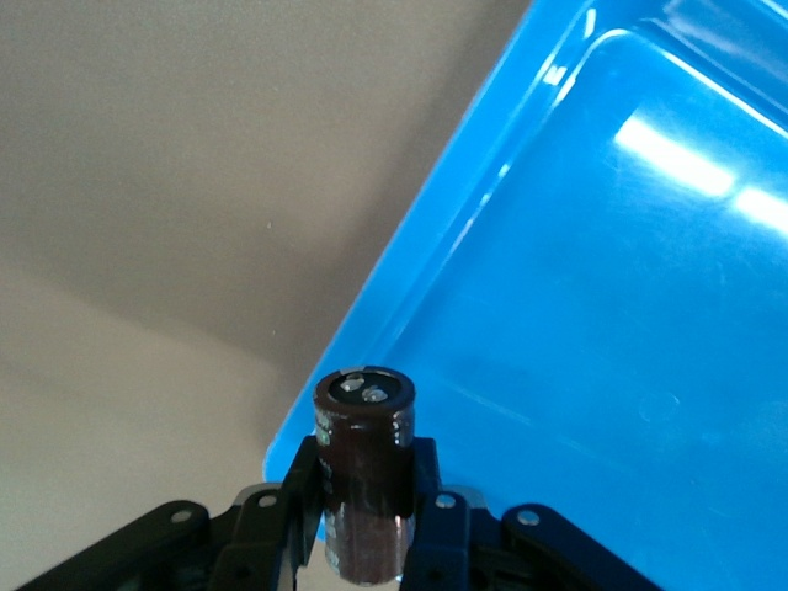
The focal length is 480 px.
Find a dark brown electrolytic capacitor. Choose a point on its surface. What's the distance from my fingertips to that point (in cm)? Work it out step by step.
Where the fingertips would meet: pixel (367, 481), depth ≈ 16.4 cm
Dark brown electrolytic capacitor: pixel (362, 403), depth ≈ 12.7 cm
Ahead = object depth - fingertip depth = 12.7 - 16.4 = -3.7 cm
Right of the fingertips ≈ 0.1 cm
Down from the fingertips ≈ -3.5 cm
Total distance = √(ahead² + right² + down²) = √((-3.7)² + 0.1² + (-3.5)²) = 5.1 cm
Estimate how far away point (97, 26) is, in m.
0.174
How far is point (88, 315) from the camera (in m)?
0.226
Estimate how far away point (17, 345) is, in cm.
23.8
